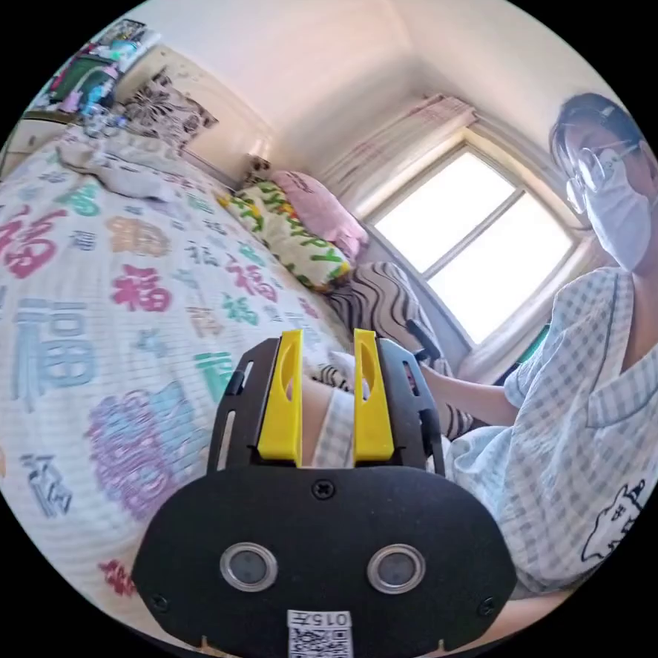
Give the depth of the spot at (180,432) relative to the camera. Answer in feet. 0.7 feet
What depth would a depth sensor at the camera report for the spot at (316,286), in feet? 3.5 feet
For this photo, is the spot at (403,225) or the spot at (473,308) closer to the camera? The spot at (473,308)
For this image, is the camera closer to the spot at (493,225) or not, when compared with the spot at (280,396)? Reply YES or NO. NO
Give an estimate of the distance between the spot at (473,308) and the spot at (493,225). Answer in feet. 2.4 feet
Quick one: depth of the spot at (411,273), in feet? 4.6 feet
